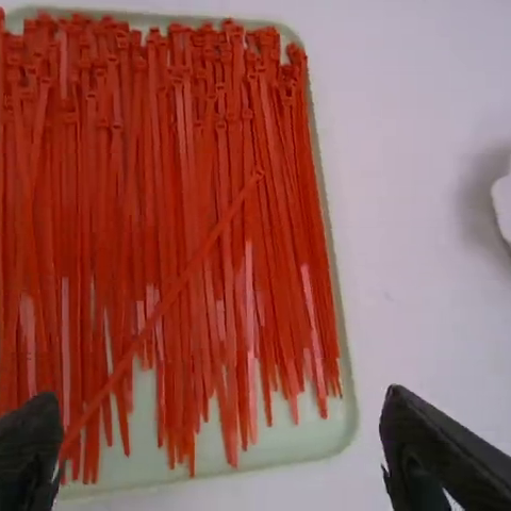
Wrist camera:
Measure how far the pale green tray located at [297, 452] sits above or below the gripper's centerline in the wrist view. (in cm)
19.9 cm down.
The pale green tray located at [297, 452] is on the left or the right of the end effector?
Right.
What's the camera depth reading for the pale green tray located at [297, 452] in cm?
31.6 cm.
